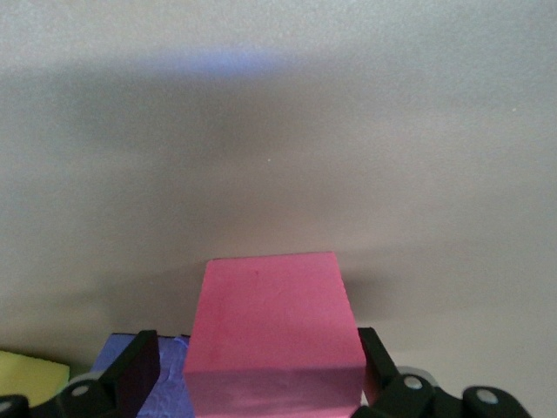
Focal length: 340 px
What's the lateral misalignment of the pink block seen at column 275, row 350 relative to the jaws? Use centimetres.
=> The left/right gap between the gripper fingers and the pink block seen at column 275, row 350 measures 0.9 centimetres to the right.
